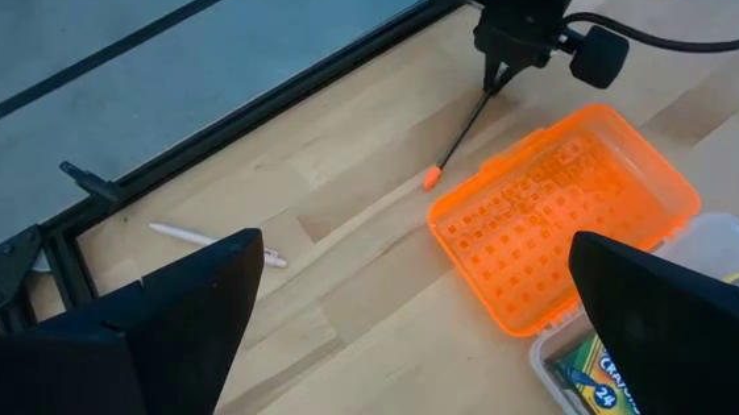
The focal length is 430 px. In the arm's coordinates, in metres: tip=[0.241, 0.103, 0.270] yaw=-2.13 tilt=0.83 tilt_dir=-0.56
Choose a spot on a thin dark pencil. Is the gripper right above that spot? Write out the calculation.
Thin dark pencil: at (461, 135)
Spot straight below the gripper: (390, 358)
Error right in the image ≈ 0.076 m
Error up in the image ≈ 0.214 m
Image right, in the arm's axes = (cos(yaw), sin(yaw)) = (cos(-2.13), sin(-2.13)) = (-0.531, -0.848)
Image up, in the arm's axes = (-sin(yaw), cos(yaw)) = (0.848, -0.531)
Move = error right · image right + error up · image up = 0.076 · (-0.531, -0.848) + 0.214 · (0.848, -0.531) = (0.141, -0.178) m
Target = tip + move = (0.241, 0.103) + (0.141, -0.178) = (0.382, -0.075) m
Distance to move = √(0.141² + (-0.178)²) = 0.227 m
Lined up (within 0.02 m)? 0.227 ≥ 0.02, so no
